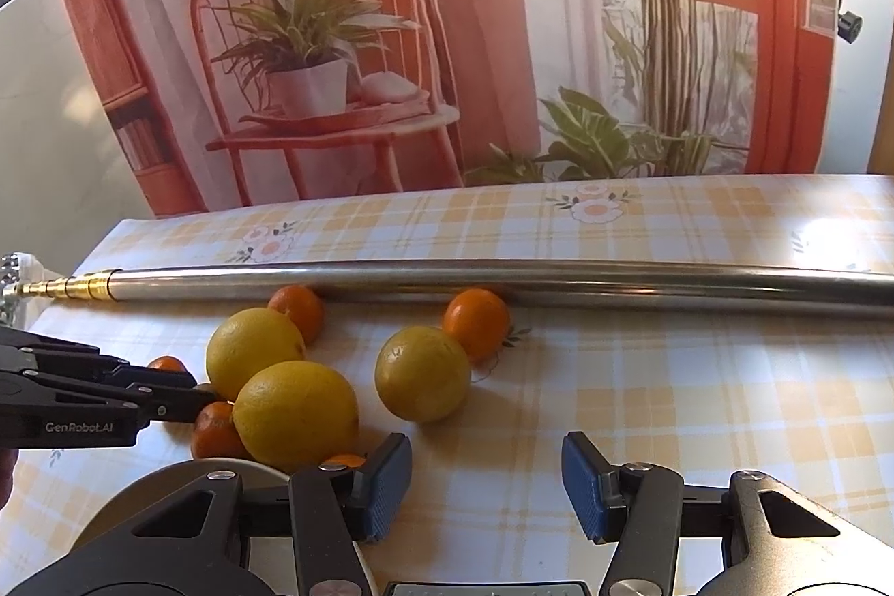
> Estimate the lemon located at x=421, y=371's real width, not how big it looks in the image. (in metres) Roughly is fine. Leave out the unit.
0.05
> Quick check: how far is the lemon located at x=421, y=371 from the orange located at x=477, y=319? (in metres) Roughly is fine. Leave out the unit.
0.05
